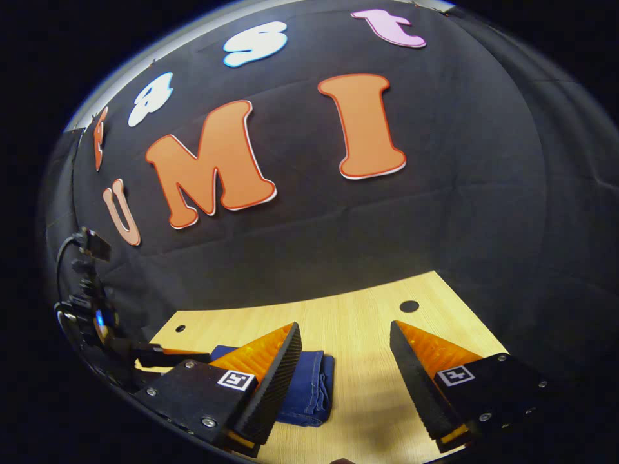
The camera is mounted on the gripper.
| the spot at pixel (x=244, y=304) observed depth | 668 mm |
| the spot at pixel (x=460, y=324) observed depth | 331 mm |
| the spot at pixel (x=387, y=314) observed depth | 465 mm |
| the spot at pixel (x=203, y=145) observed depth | 409 mm |
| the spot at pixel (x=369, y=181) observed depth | 435 mm |
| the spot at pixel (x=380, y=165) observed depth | 414 mm |
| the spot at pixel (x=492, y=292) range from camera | 453 mm |
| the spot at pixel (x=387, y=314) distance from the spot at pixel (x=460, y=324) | 194 mm |
